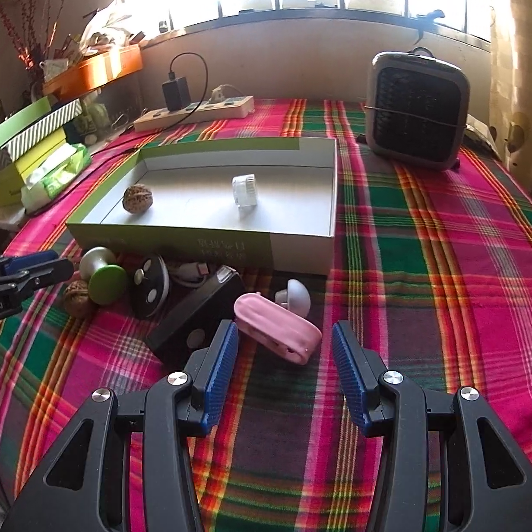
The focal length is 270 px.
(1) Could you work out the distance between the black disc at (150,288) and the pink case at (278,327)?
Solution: Approximately 8.8 centimetres.
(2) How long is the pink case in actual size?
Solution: Estimated 4.8 centimetres.
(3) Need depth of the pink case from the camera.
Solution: It's roughly 13.0 centimetres from the lens.
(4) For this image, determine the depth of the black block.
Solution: It's roughly 13.6 centimetres from the lens.
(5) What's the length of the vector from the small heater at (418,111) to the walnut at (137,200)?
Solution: Roughly 30.2 centimetres.
